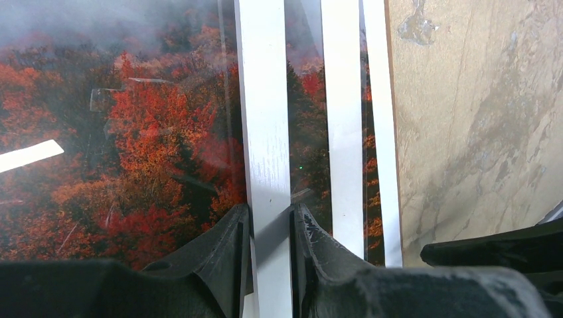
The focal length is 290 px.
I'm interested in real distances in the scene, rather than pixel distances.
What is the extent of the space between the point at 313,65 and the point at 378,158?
77 millimetres

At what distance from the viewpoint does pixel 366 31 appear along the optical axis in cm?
16.8

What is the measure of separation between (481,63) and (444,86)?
4.5 centimetres

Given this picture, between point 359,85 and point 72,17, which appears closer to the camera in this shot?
point 72,17

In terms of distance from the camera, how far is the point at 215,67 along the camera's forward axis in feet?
0.45

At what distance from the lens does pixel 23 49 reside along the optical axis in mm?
105

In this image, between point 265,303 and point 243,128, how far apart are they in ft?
0.32

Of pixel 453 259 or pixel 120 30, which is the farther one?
pixel 453 259

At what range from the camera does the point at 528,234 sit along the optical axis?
16.6cm

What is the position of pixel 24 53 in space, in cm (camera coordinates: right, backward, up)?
(-9.7, -10.5, 4.1)

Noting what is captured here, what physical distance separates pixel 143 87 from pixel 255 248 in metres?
0.10

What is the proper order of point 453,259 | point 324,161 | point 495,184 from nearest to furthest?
1. point 324,161
2. point 453,259
3. point 495,184

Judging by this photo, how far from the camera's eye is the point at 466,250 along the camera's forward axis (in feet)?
0.62

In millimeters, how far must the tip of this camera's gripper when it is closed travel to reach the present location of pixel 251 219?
12

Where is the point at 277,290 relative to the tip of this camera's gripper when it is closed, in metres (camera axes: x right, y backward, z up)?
(0.003, -0.012, -0.048)

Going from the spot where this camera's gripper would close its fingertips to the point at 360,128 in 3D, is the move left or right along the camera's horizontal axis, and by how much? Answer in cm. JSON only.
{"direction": "right", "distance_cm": 5.5}

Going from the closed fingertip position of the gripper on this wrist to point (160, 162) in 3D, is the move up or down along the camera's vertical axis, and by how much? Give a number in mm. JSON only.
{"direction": "up", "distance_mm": 25}

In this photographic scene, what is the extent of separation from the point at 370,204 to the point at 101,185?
6.19 inches

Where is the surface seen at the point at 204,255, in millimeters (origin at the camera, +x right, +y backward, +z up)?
(-23, -81, -27)

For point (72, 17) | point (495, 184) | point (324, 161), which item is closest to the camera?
point (72, 17)

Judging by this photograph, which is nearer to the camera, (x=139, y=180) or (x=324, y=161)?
(x=139, y=180)

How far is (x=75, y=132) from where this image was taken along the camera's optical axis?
116 millimetres

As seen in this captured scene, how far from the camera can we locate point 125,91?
12.1cm

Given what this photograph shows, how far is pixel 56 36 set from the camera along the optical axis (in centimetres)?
10.8

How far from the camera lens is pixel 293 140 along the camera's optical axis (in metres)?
0.16

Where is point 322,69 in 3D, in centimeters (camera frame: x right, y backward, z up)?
(2.1, -15.9, 5.1)

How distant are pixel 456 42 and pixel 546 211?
0.25 meters
